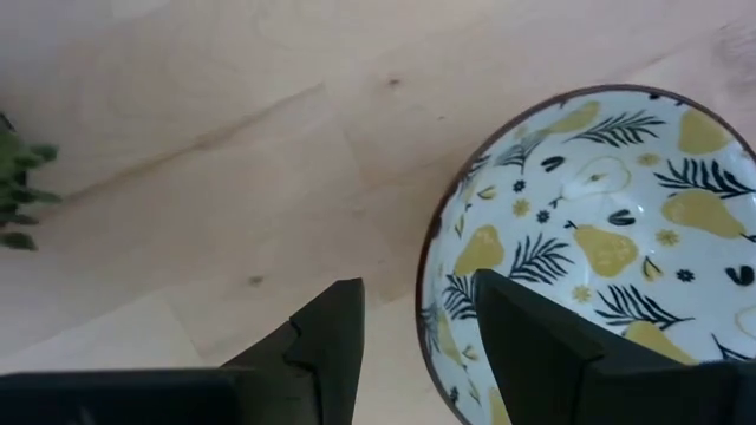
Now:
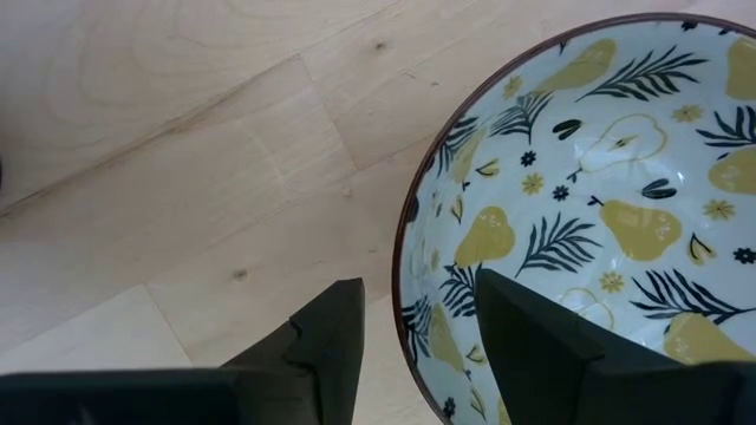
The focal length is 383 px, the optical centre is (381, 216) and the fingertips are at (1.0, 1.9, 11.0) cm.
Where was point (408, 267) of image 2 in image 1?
[429, 278]
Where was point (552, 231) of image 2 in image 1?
[534, 249]
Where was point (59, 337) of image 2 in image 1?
[72, 339]
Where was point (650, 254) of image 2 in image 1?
[612, 271]
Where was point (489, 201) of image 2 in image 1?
[485, 220]
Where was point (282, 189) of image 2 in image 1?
[299, 204]
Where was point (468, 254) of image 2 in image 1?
[464, 265]
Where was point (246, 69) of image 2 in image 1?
[273, 93]
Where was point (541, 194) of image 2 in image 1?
[527, 216]
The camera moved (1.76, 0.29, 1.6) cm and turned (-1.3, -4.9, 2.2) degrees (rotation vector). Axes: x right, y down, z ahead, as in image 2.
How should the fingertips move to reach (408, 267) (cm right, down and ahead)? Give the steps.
In image 1: (429, 278)
Lens distortion: small
Corrected for the turn = (429, 278) rotated by (1.3, 4.9, -2.2) degrees = (465, 267)
Parallax in x = 465 - 408 = 57 px
Pixels from centre = 465 - 381 = 84 px
Depth = (focal length * move right - pixels from centre * move ahead) / parallax = (383 * 1.76 - 84 * 1.6) / 57 = (674.08 - 134.4) / 57 = 539.68 / 57 = 9.5 cm
Right of the camera = (x - centre x) * depth / focal length = (408 - 381) * 9.5 / 383 = 0.7 cm
Down from the camera = (y - centre y) * depth / focal length = (267 - 216) * 9.5 / 383 = 1.3 cm
Offset = (right, down, depth) - fingertips = (0.7, 1.3, 9.5) - (1.0, 1.9, 11.0) = (-0.3, -0.6, -1.5) cm
Would the fingertips close on that exact spot? maybe
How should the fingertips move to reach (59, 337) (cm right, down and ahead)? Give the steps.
In image 1: (72, 339)
Lens distortion: small
Corrected for the turn = (72, 339) rotated by (1.3, 4.9, -2.2) degrees = (129, 333)
Parallax in x = 129 - 59 = 70 px
Pixels from centre = 129 - 381 = -252 px
Depth = (focal length * move right - pixels from centre * move ahead) / parallax = (383 * 1.76 - (-252) * 1.6) / 70 = (674.08 - (-403.2)) / 70 = 1077.28 / 70 = 15.4 cm
Right of the camera: about -13.1 cm
Down from the camera: about 4.9 cm
Offset = (right, down, depth) - fingertips = (-13.1, 4.9, 15.4) - (1.0, 1.9, 11.0) = (-14.1, 3.0, 4.4) cm
Would the fingertips close on that exact spot? no
